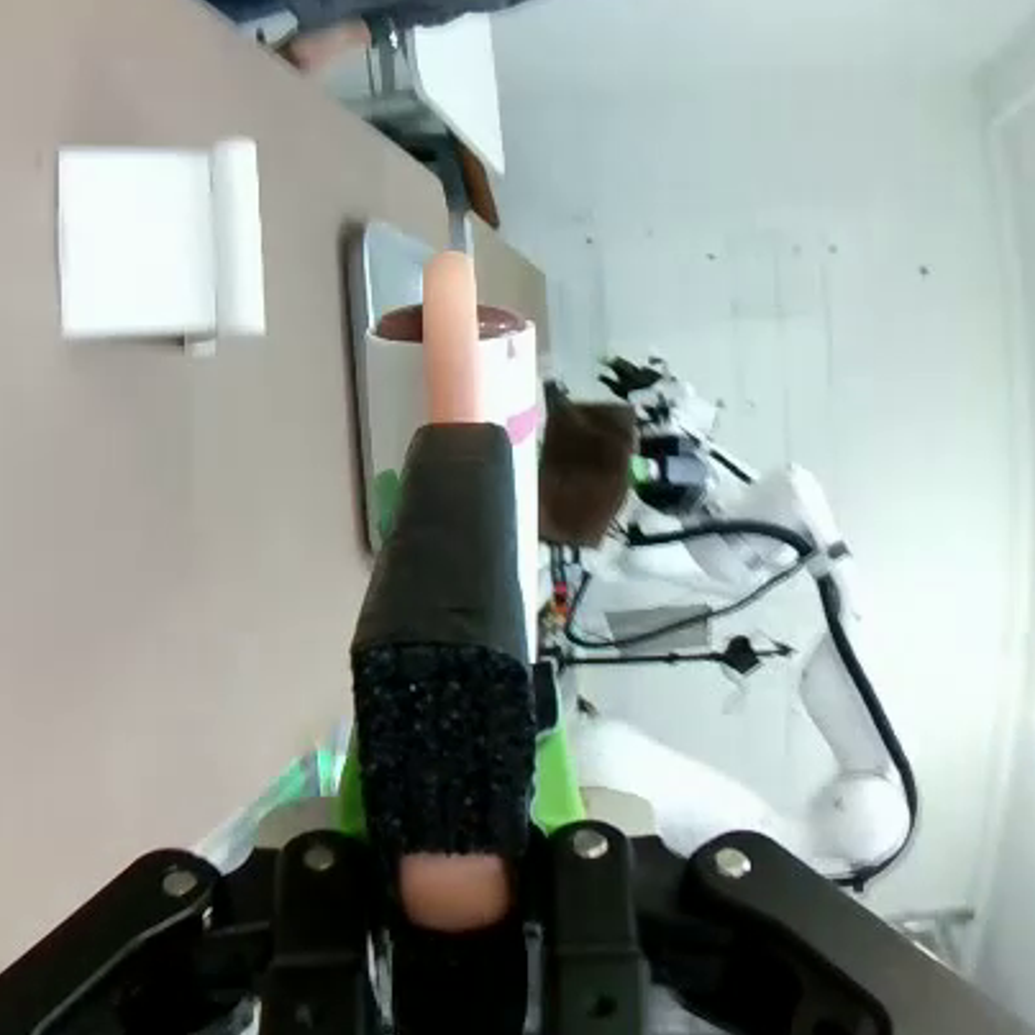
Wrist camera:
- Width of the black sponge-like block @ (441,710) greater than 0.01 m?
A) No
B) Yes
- B) Yes
